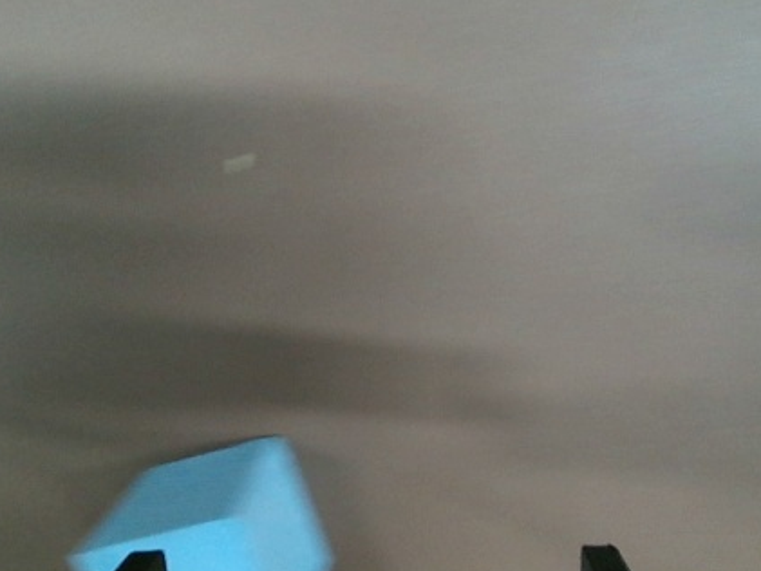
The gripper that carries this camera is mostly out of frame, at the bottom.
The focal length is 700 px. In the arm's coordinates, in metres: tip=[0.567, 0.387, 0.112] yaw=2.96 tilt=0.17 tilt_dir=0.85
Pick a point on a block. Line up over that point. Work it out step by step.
Block: at (210, 564)
Where the gripper would land: (416, 384)
Gap right in the picture ≈ -0.059 m
Gap up in the picture ≈ -0.032 m
Picture right, in the arm's axes = (cos(yaw), sin(yaw)) = (cos(2.96), sin(2.96)) = (-0.984, 0.181)
Picture up, in the arm's axes = (-sin(yaw), cos(yaw)) = (-0.181, -0.984)
Move = gap right · picture right + gap up · picture up = -0.059 · (-0.984, 0.181) + (-0.032) · (-0.181, -0.984) = (0.064, 0.021) m
New position = tip + move = (0.567, 0.387) + (0.064, 0.021) = (0.631, 0.408) m
Length of the move = √(0.064² + 0.021²) = 0.067 m
Lined up before the move (within 0.02 m)? 0.067 ≥ 0.02, so no
